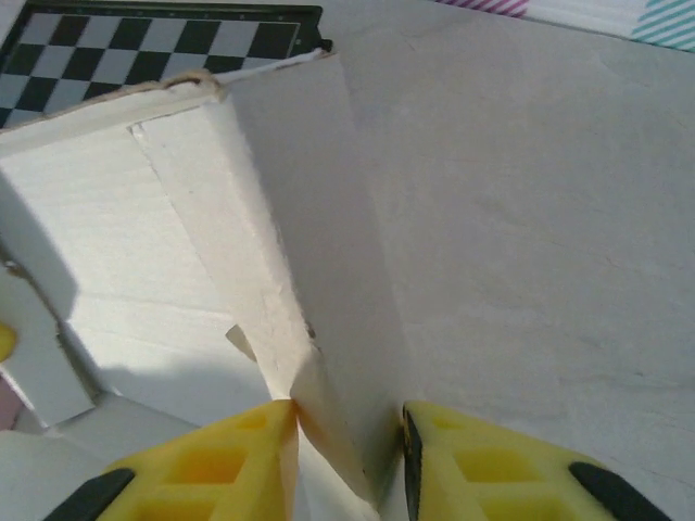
[request] If you measured from the camera, would the surface at [358, 375] or the surface at [598, 429] be closer?
[reply] surface at [358, 375]
[request] From where the camera stands, is the surface at [552, 371] or the surface at [337, 144] closer?
[reply] surface at [337, 144]
[request] depth of the surface at [62, 90]
Use centimeters.
[reply] 42.1
[request] Less than 13 cm from the camera: is that where the surface at [658, 420] is? True or false?
[reply] false
[request] Please report the distance between the lens and the surface at [591, 263]. Use centimeters.
[reply] 30.9
[request] Roughly how far is the surface at [62, 90] from the surface at [337, 144] in the actual scene in centimeters?
[reply] 47.0
[request] Can you estimate how far the surface at [358, 375] is from the surface at [552, 371] in centimeters?
[reply] 25.9
